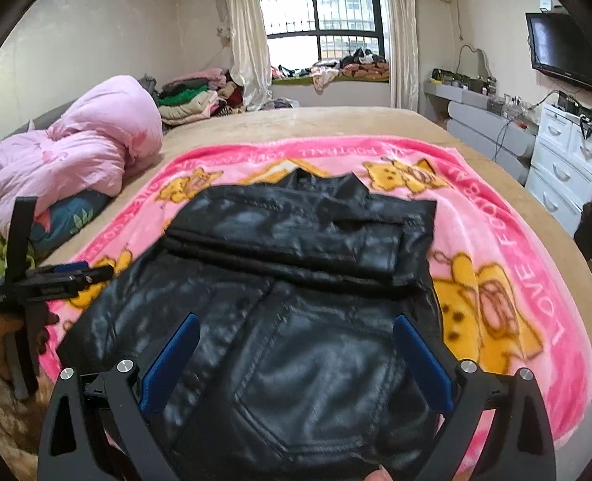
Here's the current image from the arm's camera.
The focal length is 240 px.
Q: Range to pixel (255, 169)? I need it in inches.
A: around 25.5 inches
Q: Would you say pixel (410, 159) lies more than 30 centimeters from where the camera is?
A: yes
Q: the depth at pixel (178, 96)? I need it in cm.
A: around 167.0 centimeters
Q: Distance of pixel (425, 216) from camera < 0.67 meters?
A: yes
